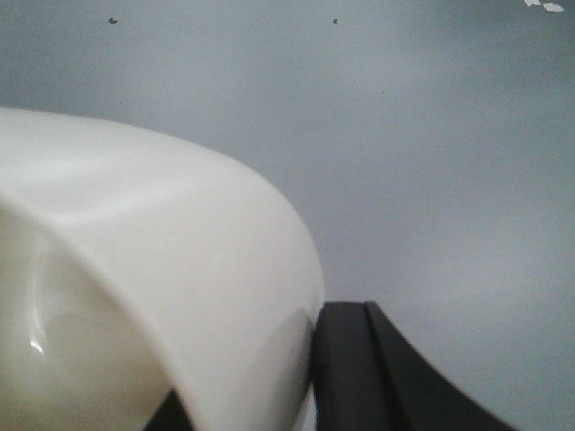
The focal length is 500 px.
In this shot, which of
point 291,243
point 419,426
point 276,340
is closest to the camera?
point 419,426

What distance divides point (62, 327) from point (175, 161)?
0.193 feet

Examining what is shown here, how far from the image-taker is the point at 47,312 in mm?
149

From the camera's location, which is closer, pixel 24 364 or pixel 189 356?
pixel 189 356

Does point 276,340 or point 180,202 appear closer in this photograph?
point 276,340

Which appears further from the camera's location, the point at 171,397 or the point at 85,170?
the point at 85,170

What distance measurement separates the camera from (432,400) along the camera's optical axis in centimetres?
7.7

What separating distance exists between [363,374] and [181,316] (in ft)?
0.112

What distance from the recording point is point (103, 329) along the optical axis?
0.151 meters

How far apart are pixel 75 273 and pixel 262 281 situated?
0.076m

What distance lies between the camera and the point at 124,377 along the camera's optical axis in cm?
14.9

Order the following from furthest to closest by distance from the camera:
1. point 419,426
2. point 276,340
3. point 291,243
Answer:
point 291,243 → point 276,340 → point 419,426

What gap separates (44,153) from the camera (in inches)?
5.09

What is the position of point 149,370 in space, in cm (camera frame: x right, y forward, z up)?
(-4.0, 14.9, -4.5)

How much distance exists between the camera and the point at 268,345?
0.091 m

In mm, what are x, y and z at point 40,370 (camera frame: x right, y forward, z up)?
(-71, 148, -45)

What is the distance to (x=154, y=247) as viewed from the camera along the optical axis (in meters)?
0.086

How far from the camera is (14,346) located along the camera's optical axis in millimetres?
146

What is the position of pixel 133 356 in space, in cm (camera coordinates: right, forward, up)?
(-4.5, 15.0, -4.2)

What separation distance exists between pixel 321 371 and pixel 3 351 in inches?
3.87

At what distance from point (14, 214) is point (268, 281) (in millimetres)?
81

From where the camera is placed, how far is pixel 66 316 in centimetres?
14.9
